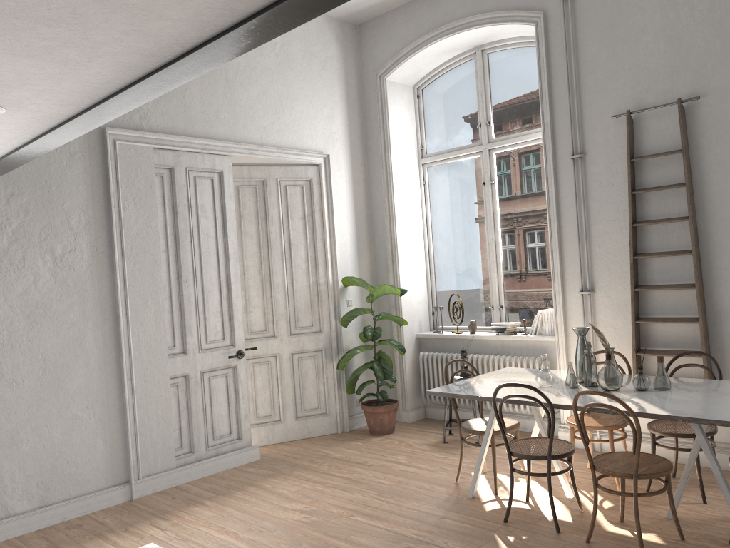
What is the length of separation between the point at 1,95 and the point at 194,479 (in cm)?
372

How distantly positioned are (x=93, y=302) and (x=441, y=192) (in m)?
3.84

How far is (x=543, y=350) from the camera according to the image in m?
6.02

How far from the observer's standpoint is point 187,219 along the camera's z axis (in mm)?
5484

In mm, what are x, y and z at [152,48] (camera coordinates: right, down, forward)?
(-724, -788, 2157)

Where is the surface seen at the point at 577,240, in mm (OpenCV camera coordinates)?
(1814, -335, 5388)

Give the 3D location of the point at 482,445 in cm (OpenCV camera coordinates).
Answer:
(82, 115, 440)

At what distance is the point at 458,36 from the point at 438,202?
1754 millimetres

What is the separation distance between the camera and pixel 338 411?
6614 mm

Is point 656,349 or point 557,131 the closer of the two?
point 656,349

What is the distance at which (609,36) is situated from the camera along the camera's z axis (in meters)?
5.15

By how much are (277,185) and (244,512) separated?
3.23m

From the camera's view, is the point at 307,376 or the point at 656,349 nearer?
the point at 656,349

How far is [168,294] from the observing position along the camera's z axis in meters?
5.34

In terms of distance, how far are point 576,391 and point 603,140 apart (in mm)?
2254

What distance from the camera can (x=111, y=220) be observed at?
495 cm

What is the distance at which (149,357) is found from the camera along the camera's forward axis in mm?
5156

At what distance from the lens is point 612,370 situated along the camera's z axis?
13.3ft

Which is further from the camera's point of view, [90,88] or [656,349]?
[656,349]

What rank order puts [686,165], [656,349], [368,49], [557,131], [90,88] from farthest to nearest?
1. [368,49]
2. [557,131]
3. [656,349]
4. [686,165]
5. [90,88]

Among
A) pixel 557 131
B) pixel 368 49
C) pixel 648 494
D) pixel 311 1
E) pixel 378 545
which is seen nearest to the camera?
pixel 311 1

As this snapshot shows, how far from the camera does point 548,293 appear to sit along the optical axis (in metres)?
6.21

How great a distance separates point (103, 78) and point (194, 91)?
330cm
